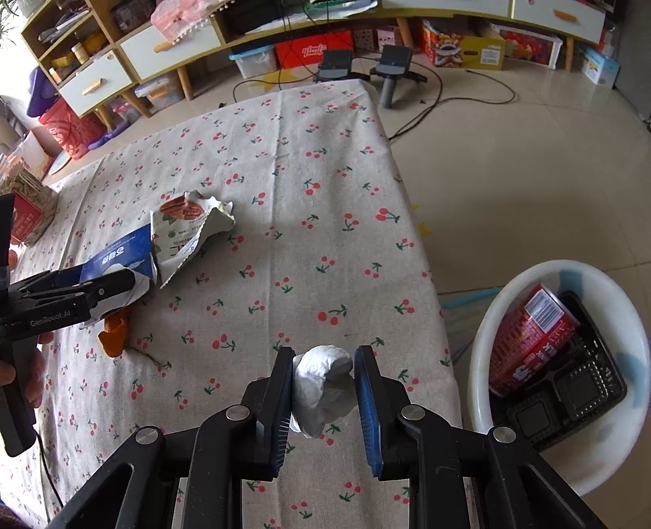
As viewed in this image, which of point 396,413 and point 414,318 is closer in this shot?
point 396,413

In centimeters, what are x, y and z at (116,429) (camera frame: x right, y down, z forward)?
(-17.6, 13.0, 17.9)

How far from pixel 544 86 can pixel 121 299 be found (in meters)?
1.328

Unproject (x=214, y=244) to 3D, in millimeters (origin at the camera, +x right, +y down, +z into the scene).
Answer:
(-91, -25, 231)

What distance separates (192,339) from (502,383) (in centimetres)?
23.9

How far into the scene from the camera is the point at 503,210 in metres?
0.552

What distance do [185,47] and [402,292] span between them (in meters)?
1.117

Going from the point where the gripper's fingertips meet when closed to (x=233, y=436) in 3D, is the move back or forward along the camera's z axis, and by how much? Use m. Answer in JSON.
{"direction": "back", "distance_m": 0.063}

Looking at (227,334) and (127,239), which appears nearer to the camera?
(227,334)

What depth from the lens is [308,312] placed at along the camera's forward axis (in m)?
0.193

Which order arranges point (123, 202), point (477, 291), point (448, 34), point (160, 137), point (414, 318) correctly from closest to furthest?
point (414, 318) < point (123, 202) < point (160, 137) < point (477, 291) < point (448, 34)

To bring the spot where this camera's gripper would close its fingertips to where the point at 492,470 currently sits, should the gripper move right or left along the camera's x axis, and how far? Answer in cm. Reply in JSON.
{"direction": "right", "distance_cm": 4.0}

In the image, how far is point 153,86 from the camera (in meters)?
0.861

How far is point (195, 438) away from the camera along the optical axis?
6.4cm

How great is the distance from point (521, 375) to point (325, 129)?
27.7cm

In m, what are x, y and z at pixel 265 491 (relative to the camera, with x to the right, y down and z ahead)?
(-0.037, 0.135, 0.147)

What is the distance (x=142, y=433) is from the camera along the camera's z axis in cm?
6.2

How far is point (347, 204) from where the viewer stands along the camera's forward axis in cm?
22.6

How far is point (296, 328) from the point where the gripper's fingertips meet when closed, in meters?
0.064

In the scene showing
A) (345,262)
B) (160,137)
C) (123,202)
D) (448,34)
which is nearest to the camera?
(345,262)

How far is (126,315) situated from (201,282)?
3.20 inches

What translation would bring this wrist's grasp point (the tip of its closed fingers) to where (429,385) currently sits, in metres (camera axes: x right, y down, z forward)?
(0.062, 0.030, 0.035)

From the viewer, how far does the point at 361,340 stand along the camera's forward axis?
0.595 feet

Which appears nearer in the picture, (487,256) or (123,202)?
(123,202)

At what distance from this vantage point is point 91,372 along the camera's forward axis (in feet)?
0.673

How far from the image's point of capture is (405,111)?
0.724m

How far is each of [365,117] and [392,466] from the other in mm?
296
